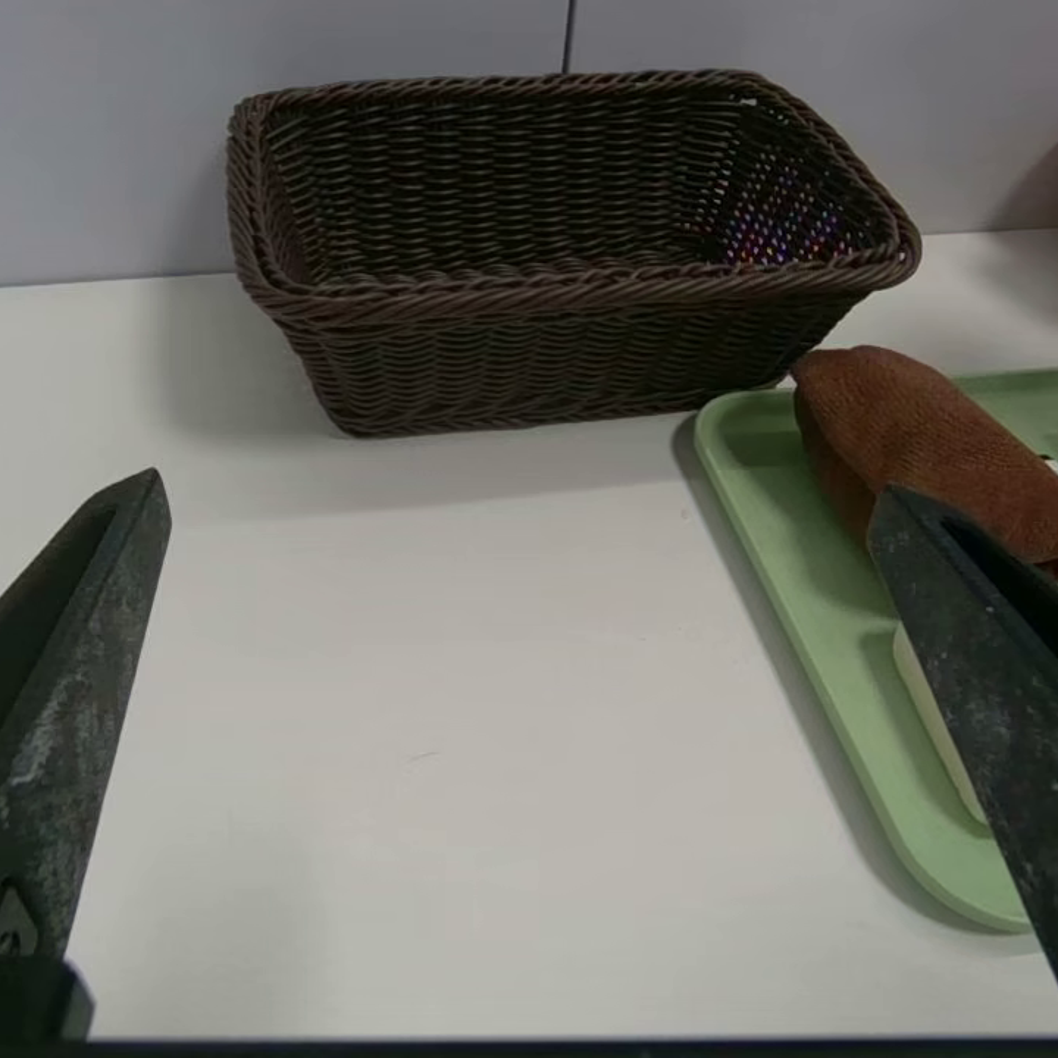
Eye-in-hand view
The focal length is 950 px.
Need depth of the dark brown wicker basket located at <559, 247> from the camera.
562 millimetres
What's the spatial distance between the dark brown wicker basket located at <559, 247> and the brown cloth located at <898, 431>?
252 millimetres
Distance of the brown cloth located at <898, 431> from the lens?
378 millimetres
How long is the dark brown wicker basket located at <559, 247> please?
294 millimetres
